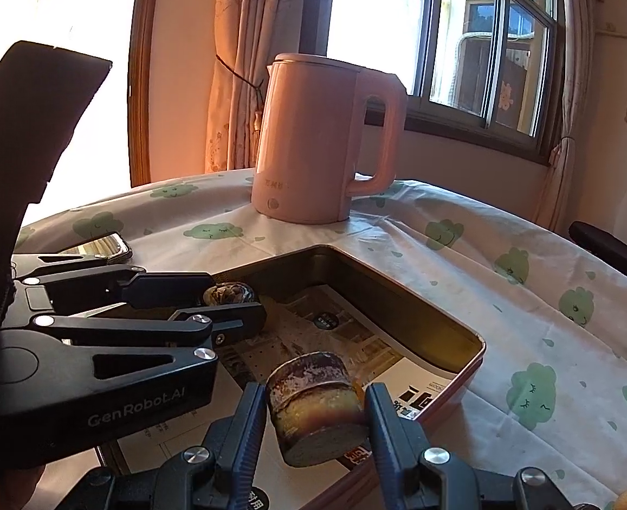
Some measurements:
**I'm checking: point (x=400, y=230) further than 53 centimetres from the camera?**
no

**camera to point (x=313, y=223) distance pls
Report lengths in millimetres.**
427 millimetres

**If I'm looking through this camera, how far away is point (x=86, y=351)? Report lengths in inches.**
2.9 inches

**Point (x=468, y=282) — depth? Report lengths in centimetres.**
31.4 centimetres

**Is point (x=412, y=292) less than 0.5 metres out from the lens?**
yes

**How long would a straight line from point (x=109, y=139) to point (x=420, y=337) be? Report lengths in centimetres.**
108.1 centimetres

